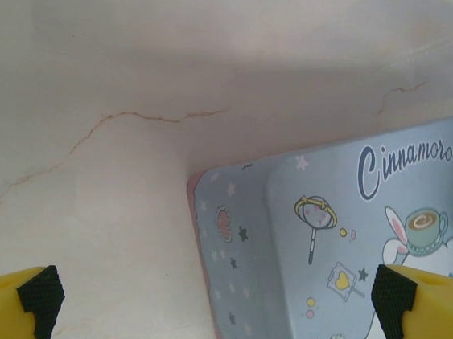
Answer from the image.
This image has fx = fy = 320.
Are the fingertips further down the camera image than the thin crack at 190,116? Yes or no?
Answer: yes
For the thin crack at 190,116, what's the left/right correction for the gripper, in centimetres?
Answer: left by 1.4 cm
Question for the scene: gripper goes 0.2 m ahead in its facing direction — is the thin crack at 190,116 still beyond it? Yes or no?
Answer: no
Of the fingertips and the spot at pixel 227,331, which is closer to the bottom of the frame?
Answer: the spot at pixel 227,331
